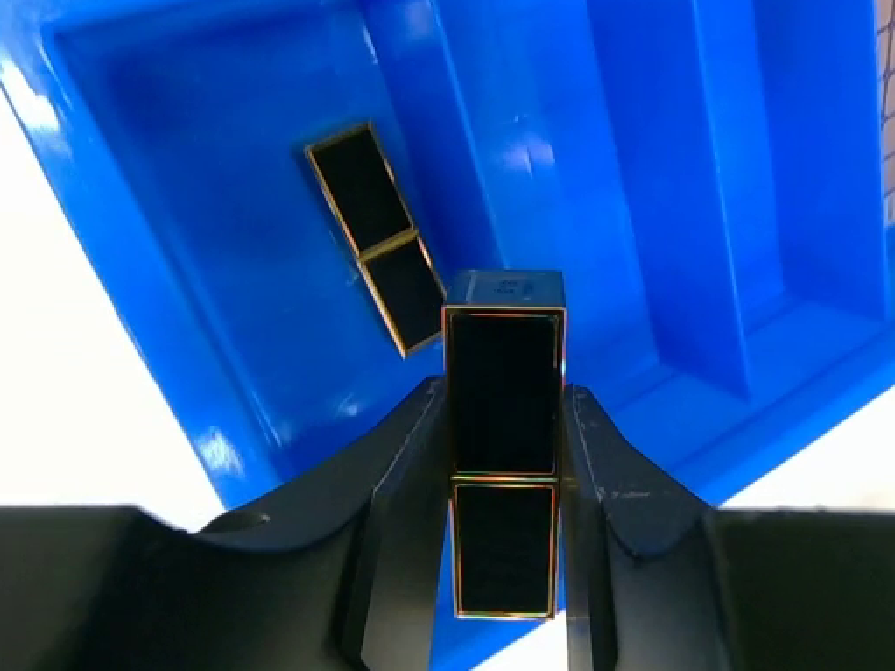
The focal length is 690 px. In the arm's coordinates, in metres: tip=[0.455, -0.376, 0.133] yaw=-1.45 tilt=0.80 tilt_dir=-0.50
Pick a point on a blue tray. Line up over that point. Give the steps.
Blue tray: at (613, 86)
Spot straight below the gripper: (502, 396)
Offset right in the image: about 0.097 m
Offset up in the image: about 0.074 m
Image right, in the arm's axes = (cos(yaw), sin(yaw)) = (cos(-1.45), sin(-1.45)) = (0.121, -0.993)
Image up, in the arm's axes = (-sin(yaw), cos(yaw)) = (0.993, 0.121)
Move = offset right * image right + offset up * image up = 0.097 * (0.121, -0.993) + 0.074 * (0.993, 0.121) = (0.085, -0.087) m
Goal = tip + move = (0.455, -0.376) + (0.085, -0.087) = (0.540, -0.463) m
Distance to move = sqrt(0.085^2 + (-0.087)^2) = 0.122 m
Already lined up (within 0.02 m)? 0.122 >= 0.02, so no
